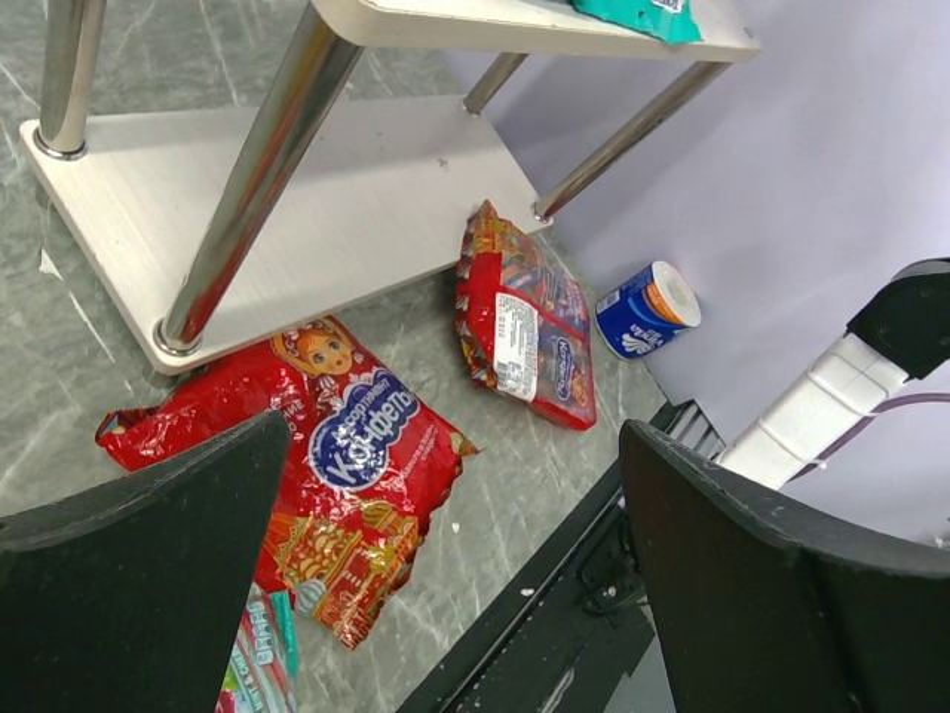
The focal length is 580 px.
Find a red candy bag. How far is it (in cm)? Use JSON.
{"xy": [523, 323], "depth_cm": 58.1}
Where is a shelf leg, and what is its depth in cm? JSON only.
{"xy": [318, 63], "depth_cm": 21.0}
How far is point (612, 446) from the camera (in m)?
0.716
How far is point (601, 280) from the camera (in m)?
0.875
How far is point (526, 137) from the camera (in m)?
0.869
